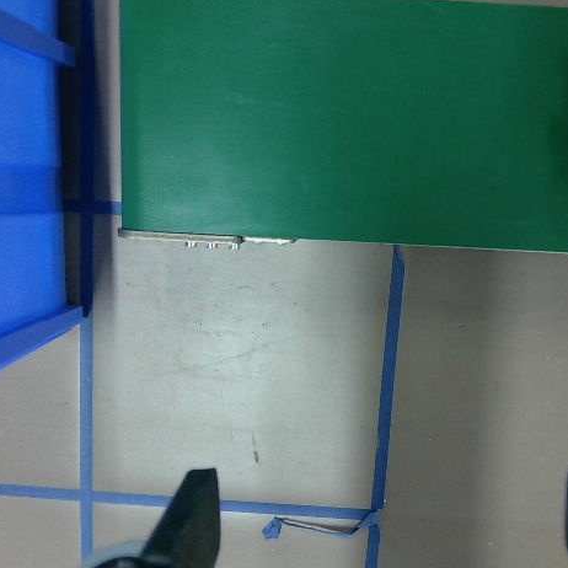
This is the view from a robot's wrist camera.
Q: In the wrist camera, up or down from the end effector centerline, how far is the blue bin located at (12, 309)? (Unit: m)
A: Up by 0.012 metres.
Q: How far forward along the gripper's axis does the blue bin sit relative to the gripper's fingertips? (Unit: m)
A: 0.205 metres.
Q: How much left-right adjustment before the fingers are lined up with the blue bin? (Unit: m)
A: Left by 0.232 metres.
